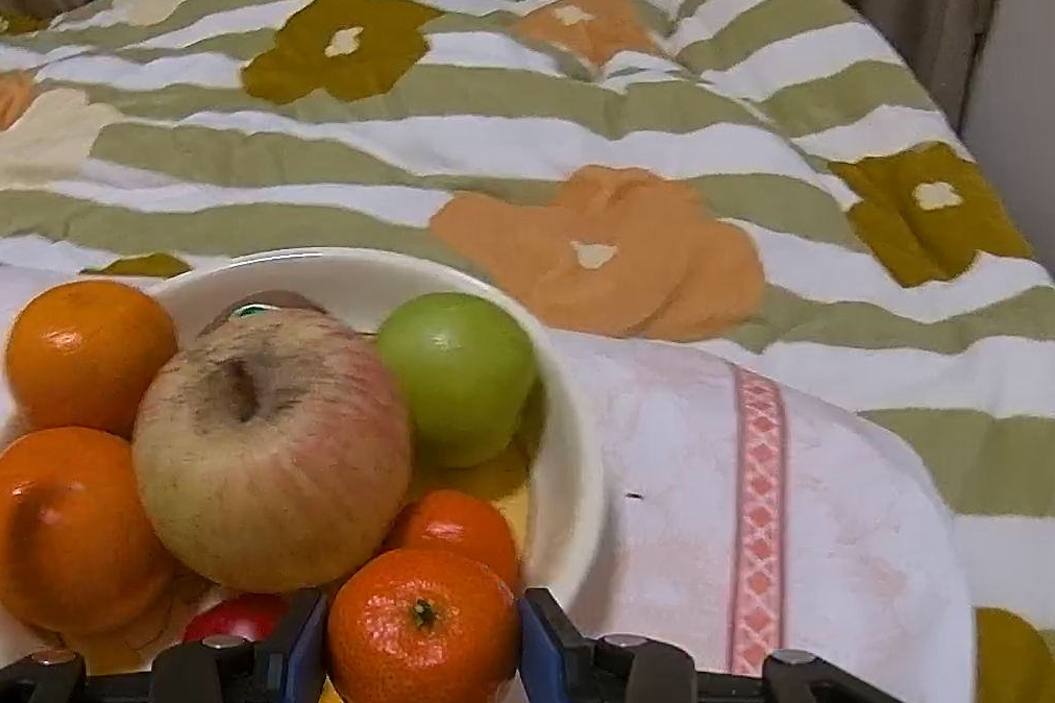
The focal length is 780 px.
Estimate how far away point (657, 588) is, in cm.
22.1
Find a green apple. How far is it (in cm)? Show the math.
Position in the image: (460, 357)
Edges: (434, 293), (497, 454)
Span in the image = sqrt((497 - 434)^2 + (454 - 293)^2) = 173 px
Actual span: about 5.2 cm
Depth = focal length * actual span / span in the image = 780 * 5.2 / 173 = 23.4 cm
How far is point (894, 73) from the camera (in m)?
0.732
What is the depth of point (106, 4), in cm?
120.9
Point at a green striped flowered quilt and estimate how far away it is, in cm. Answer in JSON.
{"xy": [727, 169], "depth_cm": 64.8}
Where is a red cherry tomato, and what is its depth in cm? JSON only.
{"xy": [251, 611], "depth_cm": 19.2}
